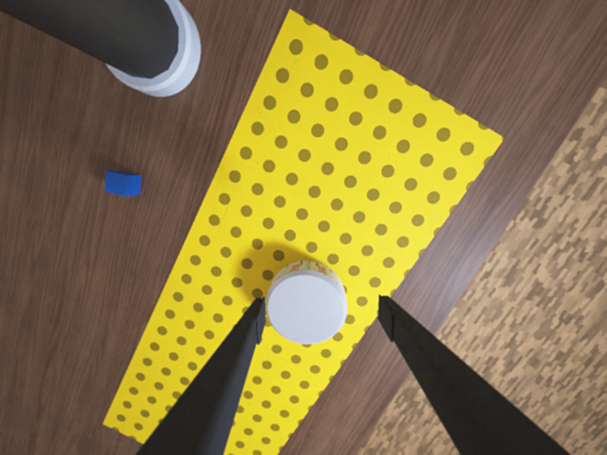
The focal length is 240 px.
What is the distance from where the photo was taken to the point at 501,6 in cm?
21.1

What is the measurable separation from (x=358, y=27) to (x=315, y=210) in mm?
173

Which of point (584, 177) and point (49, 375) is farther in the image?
point (584, 177)

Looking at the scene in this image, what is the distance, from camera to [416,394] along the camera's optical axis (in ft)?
3.753

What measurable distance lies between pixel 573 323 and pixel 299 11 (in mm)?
1505

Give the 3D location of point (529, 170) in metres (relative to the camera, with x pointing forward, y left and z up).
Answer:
(0.237, -0.221, 0.056)

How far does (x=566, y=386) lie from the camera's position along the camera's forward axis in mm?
1080

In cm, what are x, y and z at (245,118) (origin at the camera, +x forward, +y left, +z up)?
(24.5, 5.9, 10.9)

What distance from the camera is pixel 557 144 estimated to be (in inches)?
9.09

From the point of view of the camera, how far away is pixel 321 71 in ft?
0.759

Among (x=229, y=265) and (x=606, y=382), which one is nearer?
(x=229, y=265)

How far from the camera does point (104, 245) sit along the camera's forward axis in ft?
0.943

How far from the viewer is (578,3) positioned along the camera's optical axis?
20.7 centimetres

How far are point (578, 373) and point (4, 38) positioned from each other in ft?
6.233

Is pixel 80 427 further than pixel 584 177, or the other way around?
pixel 584 177

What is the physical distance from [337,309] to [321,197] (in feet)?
0.379

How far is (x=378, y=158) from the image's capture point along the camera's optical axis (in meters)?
0.244
